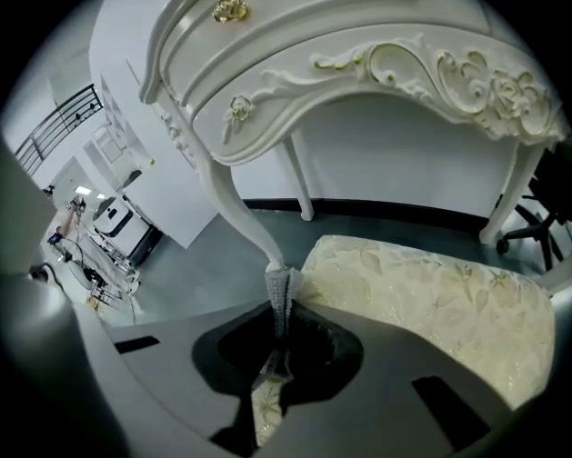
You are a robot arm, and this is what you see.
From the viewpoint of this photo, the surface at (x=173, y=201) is 0.958 m away.
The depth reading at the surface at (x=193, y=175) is 1.044 m.
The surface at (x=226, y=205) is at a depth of 0.321 m.
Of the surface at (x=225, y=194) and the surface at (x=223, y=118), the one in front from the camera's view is the surface at (x=223, y=118).
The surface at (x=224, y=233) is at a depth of 1.053 m.
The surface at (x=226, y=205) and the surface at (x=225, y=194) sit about 0.030 m from each other.
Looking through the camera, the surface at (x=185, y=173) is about 0.987 m away.
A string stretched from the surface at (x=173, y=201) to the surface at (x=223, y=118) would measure 1.214 m.
